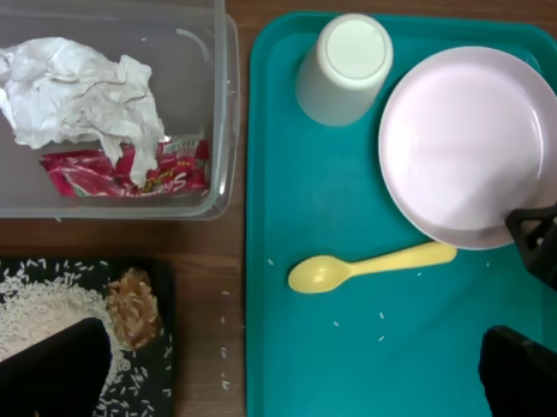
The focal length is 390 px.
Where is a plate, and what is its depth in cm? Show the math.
Pixel: (475, 136)
Edges: (401, 209), (544, 82)
Span in the image = sqrt((544 - 401)**2 + (209 - 82)**2) = 191 px
Actual span ~ 18.4 cm
Depth = focal length * actual span / span in the image = 390 * 18.4 / 191 = 37.6 cm
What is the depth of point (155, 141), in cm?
32.9
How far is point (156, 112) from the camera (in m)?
0.336
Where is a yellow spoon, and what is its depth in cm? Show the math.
Pixel: (323, 272)
Edges: (288, 278), (454, 257)
Span in the image = sqrt((454 - 288)**2 + (278 - 257)**2) = 167 px
Actual span ~ 15.9 cm
Depth = focal length * actual span / span in the image = 390 * 15.9 / 167 = 37.1 cm
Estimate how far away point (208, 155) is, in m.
0.322
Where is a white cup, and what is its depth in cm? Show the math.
Pixel: (349, 58)
Edges: (309, 52), (379, 87)
Span in the image = sqrt((379 - 309)**2 + (87 - 52)**2) = 78 px
Actual span ~ 5.7 cm
Depth = focal length * actual span / span in the image = 390 * 5.7 / 78 = 28.5 cm
